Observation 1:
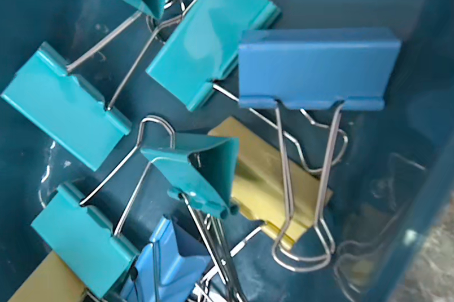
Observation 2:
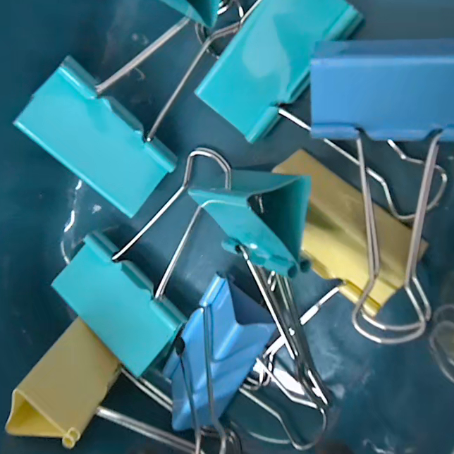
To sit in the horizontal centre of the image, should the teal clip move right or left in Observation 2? right
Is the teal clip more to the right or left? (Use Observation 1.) left
